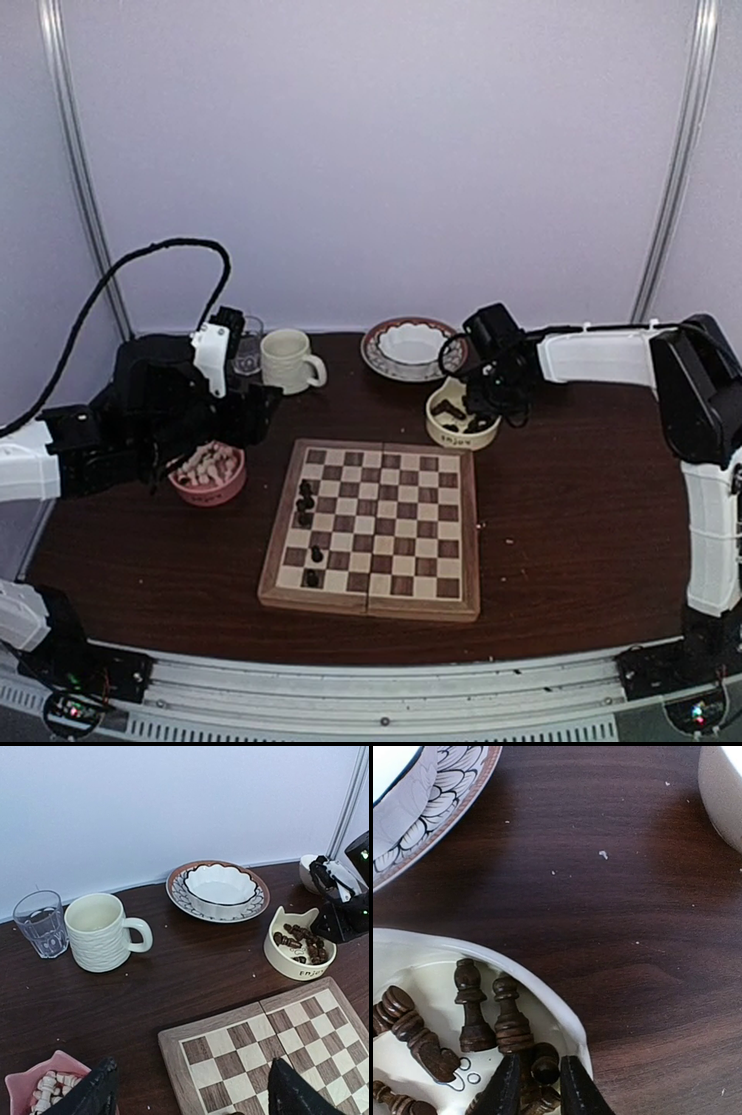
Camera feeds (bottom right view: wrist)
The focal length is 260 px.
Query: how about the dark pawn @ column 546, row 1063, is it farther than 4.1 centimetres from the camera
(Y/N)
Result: Y
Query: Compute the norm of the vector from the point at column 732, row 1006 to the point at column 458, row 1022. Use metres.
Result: 0.162
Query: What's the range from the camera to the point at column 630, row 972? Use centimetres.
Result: 13.7
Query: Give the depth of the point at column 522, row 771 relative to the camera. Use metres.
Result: 0.156
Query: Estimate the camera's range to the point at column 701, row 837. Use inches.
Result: 6.2
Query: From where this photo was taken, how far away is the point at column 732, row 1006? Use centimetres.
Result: 13.8
